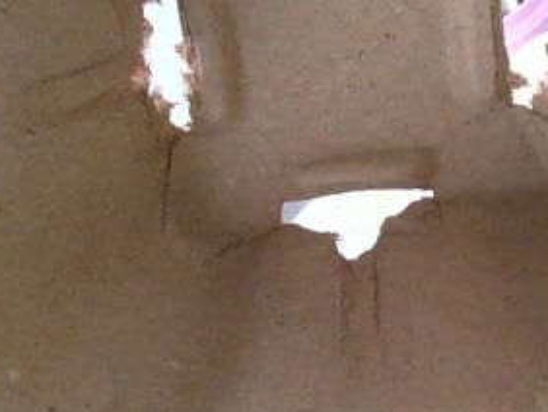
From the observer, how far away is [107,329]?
0.091 metres

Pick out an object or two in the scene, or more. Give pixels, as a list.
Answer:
- brown cup tray (377,245)

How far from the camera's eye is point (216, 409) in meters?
0.087

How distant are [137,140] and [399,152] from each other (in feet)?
0.106

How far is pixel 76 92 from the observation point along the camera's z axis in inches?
3.47

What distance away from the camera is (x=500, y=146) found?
3.77 inches

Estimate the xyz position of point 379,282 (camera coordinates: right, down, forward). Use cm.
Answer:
(1.3, 0.9, 9.3)

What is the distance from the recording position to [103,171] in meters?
0.093

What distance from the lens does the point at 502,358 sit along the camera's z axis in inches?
3.30

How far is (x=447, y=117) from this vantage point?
95 millimetres

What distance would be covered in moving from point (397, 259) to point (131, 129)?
3.6 centimetres

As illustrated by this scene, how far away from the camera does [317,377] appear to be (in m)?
0.085

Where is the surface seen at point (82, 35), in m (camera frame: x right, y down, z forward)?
(-0.021, -0.018, 0.089)

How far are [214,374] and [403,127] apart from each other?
0.038 meters
